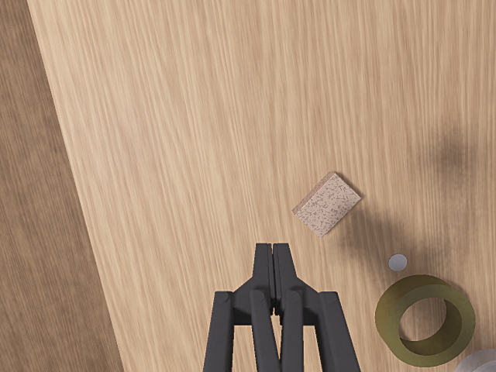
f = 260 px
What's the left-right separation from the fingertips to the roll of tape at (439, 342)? 22.7 cm to the right
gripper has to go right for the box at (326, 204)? Yes
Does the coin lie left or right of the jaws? Right
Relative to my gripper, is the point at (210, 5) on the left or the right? Left
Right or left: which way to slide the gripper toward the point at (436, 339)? Right
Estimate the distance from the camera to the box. About 28.8 cm
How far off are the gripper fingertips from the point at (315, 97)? About 21.3 cm
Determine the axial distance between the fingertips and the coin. About 10.0 cm
